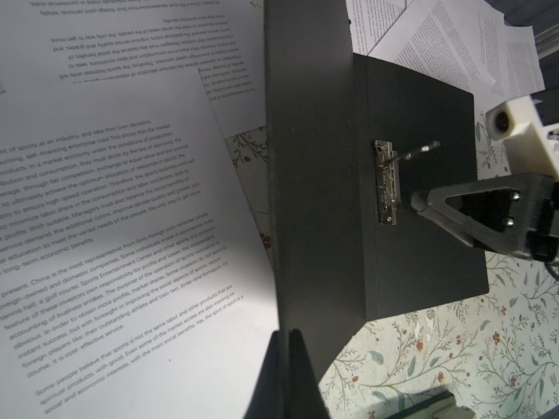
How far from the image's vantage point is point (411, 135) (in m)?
0.321

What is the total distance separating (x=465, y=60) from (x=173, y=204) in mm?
517

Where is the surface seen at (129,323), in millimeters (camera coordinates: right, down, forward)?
(-112, 80, 179)

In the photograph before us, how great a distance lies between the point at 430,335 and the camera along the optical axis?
1.004 feet

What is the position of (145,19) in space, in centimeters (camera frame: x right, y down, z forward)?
(-11.4, -15.2, 20.4)

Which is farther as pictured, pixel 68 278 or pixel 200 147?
pixel 200 147

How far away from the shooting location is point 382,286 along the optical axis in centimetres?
27.8

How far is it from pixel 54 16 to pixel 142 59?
0.192 ft

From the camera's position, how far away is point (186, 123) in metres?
0.208

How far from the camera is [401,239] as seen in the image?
296 mm

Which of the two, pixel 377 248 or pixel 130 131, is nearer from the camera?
pixel 130 131

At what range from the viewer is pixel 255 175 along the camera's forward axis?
0.229 m

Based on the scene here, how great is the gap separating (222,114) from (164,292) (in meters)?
0.153

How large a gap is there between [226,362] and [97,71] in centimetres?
24.4

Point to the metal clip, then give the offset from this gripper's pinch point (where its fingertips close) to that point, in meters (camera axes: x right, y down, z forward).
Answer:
(389, 181), offset (0.136, -0.084, 0.198)

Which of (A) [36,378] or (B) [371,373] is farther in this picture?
(B) [371,373]

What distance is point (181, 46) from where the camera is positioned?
213 mm

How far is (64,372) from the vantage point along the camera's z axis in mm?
162
